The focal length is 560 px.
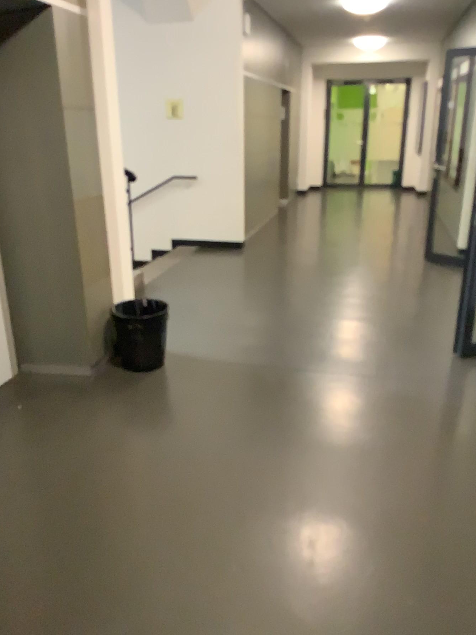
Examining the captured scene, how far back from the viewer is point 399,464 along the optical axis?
8.59 feet

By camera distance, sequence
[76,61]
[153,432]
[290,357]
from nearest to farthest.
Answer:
[153,432], [76,61], [290,357]

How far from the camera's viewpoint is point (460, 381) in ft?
11.3

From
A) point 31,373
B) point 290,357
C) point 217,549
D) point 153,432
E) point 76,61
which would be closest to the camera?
point 217,549

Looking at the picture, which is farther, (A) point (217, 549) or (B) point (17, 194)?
(B) point (17, 194)

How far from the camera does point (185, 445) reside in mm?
2799

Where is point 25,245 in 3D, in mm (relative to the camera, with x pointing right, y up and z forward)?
(-1245, 424, 3314)

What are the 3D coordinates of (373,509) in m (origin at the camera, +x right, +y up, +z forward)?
(0.55, -0.79, 2.31)

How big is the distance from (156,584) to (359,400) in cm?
167

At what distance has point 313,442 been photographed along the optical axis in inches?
111

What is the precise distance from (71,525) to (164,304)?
2.21 m

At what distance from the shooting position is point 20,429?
2954 millimetres

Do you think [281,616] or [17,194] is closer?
[281,616]

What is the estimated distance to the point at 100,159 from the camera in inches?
133

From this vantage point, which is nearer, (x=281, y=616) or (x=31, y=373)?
(x=281, y=616)

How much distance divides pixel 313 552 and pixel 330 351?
76.3 inches

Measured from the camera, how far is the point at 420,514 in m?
2.27

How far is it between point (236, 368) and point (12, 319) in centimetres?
144

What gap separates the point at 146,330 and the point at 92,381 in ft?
1.49

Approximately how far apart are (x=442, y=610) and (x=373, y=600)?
0.22 m

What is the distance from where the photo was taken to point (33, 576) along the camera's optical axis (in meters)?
1.98

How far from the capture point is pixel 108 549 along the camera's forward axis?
2.11 m

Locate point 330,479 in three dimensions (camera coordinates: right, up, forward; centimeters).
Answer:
(41, -72, 251)
